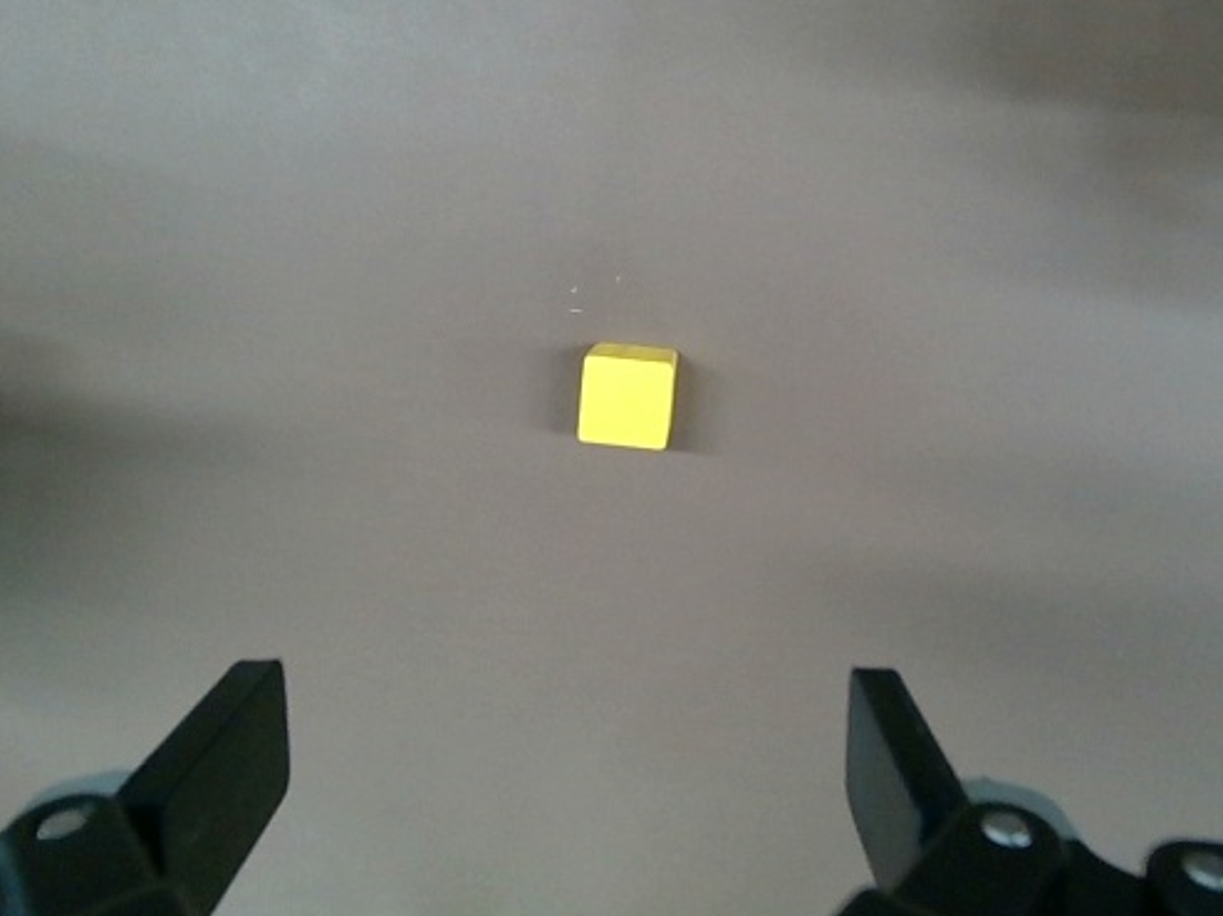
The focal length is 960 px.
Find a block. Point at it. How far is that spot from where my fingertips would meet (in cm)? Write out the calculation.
Where the fingertips would meet: pixel (577, 691), depth ≈ 16.4 cm
Block: pixel (630, 394), depth ≈ 52.4 cm
Ahead = object depth − fingertip depth = 52.4 − 16.4 = 36.0 cm
Right of the fingertips ≈ 0.5 cm
Down from the fingertips ≈ -3.1 cm
Straight-line distance = √(ahead² + right² + down²) = √(36.0² + 0.5² + (-3.1)²) = 36.1 cm
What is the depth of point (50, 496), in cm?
62.9
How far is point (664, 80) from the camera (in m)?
0.552
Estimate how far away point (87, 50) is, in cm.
58.0
